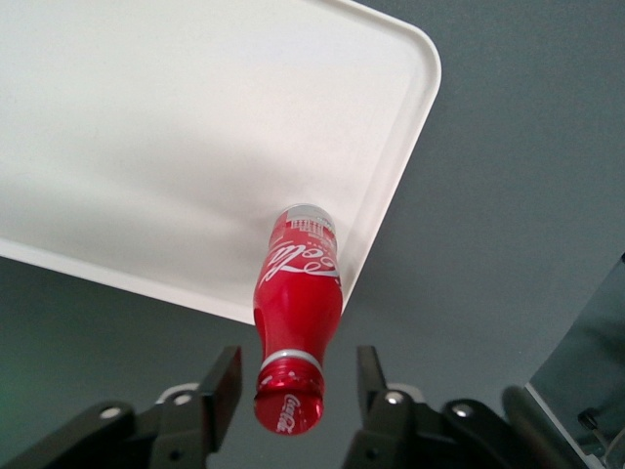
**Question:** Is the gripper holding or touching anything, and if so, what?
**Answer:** No, its jaws are open and don't appear to be touching anything.

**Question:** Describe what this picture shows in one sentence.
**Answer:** A red Coca-Cola bottle is at the corner of a white tray on a grey surface, with the black jaws of a gripper reaching in from the bottom of the view.

**Question:** From where this photo was taken, how far away is the tray seen at (146, 147)?
**Answer:** 275 mm.

**Question:** Estimate the camera's range to pixel (394, 232).
**Answer:** 310 mm.

**Question:** Of the coke bottle seen at (296, 313) and pixel (155, 256), which has the smaller depth?
**Answer:** The coke bottle seen at (296, 313).

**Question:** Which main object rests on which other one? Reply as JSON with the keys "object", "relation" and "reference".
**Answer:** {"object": "red Coca-Cola bottle", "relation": "on", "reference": "white tray"}

